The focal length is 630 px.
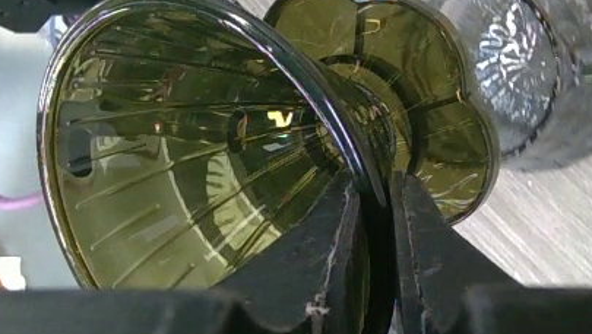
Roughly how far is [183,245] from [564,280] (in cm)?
22.2

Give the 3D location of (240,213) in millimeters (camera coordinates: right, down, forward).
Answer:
(-16, 13, 193)

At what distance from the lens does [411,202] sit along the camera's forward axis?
0.12 meters

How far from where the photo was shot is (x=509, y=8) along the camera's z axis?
0.712 feet

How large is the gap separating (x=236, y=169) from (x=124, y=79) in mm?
41

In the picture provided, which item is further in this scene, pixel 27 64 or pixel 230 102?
pixel 27 64

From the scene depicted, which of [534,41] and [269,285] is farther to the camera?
[534,41]

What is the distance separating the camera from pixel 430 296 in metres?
0.08

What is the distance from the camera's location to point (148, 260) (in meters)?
0.19

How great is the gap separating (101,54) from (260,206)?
0.06 m

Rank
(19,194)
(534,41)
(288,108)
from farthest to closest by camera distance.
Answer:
(19,194) → (534,41) → (288,108)

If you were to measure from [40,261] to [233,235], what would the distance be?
1.610 ft

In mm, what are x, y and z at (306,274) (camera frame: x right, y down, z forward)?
(2, 14, 86)

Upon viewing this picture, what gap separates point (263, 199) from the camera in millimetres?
192

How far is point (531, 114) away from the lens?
0.22 meters

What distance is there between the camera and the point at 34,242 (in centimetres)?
63.1

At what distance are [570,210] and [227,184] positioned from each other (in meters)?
0.20

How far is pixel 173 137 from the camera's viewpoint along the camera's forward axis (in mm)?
187

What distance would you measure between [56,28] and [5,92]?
10.5cm

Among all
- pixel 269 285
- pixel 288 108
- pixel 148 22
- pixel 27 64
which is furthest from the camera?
pixel 27 64

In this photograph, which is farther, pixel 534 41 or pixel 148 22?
pixel 534 41

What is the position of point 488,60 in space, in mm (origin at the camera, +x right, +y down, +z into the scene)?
(71, -39, 222)

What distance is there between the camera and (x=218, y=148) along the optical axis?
0.19 m
